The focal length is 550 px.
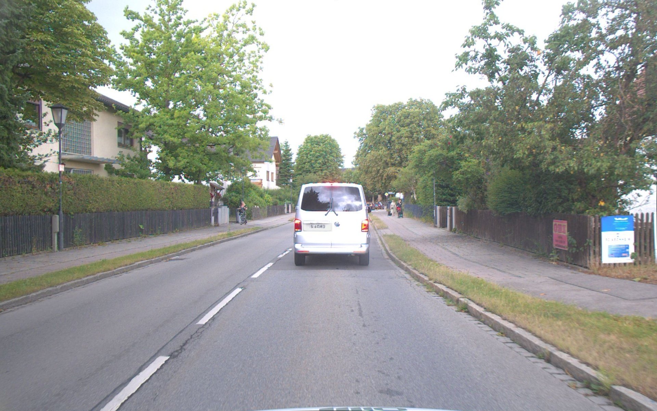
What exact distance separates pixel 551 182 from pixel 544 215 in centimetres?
81

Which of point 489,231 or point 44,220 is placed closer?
point 44,220

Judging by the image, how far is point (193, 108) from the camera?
3036cm

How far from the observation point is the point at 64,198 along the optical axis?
16.7 m

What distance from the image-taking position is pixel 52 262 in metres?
14.0

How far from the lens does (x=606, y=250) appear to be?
1052 centimetres

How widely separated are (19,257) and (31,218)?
1.16 meters

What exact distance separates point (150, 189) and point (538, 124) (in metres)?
17.4

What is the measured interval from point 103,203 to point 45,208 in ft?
11.1

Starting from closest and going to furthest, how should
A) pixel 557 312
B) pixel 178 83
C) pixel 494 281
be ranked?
pixel 557 312
pixel 494 281
pixel 178 83

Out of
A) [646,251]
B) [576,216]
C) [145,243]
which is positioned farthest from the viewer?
[145,243]

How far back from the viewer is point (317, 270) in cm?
1259

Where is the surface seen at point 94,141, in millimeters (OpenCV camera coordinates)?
(-12314, -2989, 28445)

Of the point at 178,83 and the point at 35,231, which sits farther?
the point at 178,83

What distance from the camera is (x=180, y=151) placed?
2997 cm

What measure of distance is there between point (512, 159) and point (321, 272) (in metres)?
4.84

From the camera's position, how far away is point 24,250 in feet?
48.8

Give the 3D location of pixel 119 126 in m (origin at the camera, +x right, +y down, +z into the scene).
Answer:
(-12.16, -4.06, 31.34)

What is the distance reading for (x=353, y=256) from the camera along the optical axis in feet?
42.3

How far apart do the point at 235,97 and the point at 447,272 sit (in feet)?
68.9

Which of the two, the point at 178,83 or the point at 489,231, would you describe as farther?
the point at 178,83

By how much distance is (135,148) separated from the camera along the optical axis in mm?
29307

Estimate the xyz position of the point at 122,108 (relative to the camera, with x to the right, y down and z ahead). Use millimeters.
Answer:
(-11469, -4861, 29986)
